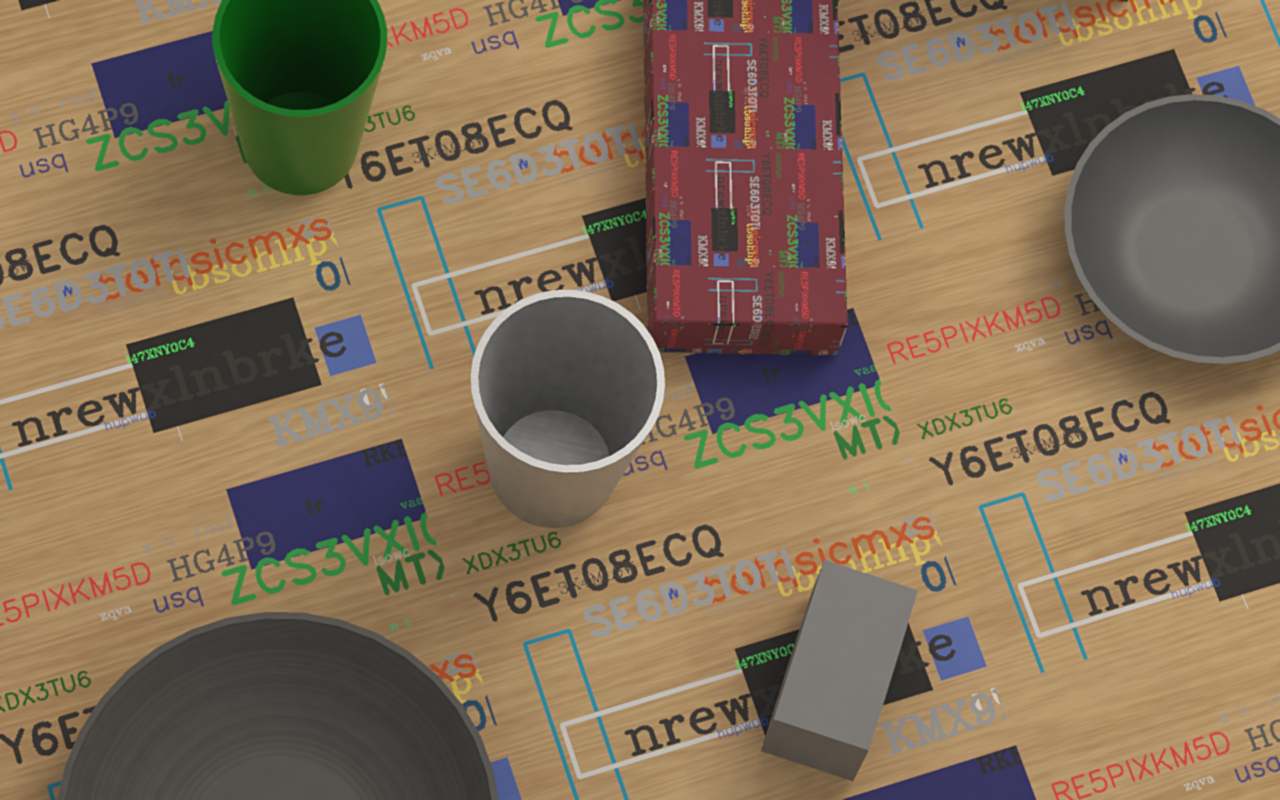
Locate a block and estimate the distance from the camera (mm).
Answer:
(839, 670), 1733 mm

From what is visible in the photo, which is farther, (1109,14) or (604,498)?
(1109,14)

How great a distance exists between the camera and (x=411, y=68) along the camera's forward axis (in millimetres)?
1869

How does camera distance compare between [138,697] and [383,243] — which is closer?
[138,697]

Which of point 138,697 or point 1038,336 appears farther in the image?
point 1038,336

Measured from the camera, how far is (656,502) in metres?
1.81

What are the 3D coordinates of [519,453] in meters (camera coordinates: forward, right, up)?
(1.691, -0.050, -0.022)

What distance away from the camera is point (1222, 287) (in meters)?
1.86

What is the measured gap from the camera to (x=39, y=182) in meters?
1.84

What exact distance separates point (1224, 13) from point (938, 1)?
0.13 meters

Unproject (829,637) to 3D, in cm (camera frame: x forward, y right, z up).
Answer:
(173.7, 8.0, -10.1)

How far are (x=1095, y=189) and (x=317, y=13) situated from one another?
1.184 feet

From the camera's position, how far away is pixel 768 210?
181.5 cm

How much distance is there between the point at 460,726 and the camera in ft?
5.65

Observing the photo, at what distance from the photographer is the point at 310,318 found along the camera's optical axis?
1824mm

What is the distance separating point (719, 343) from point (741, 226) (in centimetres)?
5.3

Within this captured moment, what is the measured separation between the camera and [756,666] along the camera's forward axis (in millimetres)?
1786

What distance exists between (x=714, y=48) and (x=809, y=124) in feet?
0.18
